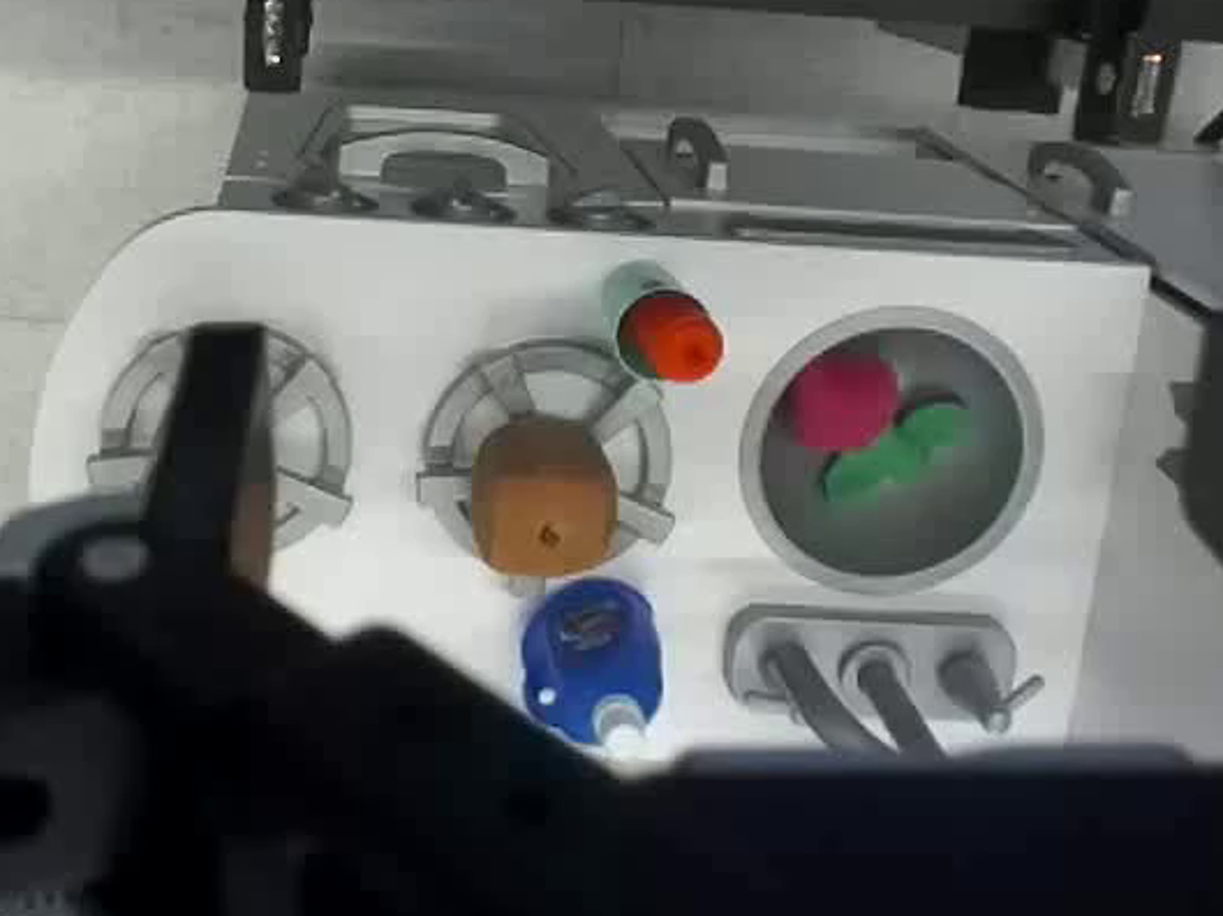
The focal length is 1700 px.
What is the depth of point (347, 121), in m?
1.110
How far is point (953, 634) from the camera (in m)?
0.924
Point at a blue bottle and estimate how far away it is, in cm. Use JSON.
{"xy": [588, 646], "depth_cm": 89.1}
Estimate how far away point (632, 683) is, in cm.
85.0
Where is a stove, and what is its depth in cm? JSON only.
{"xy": [703, 565], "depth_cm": 92.7}
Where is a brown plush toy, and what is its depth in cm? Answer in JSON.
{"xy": [544, 498], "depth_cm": 84.8}
